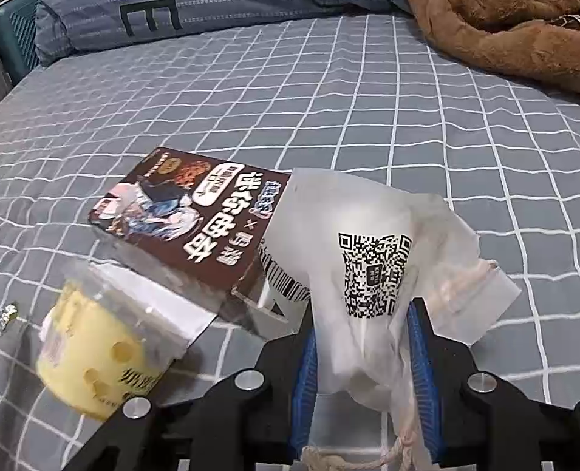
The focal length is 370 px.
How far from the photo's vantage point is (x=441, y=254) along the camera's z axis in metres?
0.122

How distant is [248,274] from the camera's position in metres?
0.202

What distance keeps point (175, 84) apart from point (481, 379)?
574 millimetres

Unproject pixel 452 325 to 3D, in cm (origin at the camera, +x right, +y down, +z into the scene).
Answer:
(5.2, 3.0, 11.2)

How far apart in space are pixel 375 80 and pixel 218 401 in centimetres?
44.9

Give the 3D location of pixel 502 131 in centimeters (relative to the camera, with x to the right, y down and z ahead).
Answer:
(21.2, -10.7, 32.4)

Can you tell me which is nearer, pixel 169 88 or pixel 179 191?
pixel 179 191

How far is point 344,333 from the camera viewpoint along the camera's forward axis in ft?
0.352

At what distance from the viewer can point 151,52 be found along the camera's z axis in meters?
0.678

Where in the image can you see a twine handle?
(354, 468)

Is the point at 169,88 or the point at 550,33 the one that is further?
the point at 169,88

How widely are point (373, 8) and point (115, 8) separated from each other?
58.0cm

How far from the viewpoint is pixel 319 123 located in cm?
37.9

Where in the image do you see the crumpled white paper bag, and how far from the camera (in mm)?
(379,286), 112 mm

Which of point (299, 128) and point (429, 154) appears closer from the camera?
point (429, 154)

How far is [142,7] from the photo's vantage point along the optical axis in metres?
0.665

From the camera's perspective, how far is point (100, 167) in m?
0.391

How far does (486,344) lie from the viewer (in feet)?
0.628

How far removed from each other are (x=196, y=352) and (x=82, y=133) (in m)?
0.408
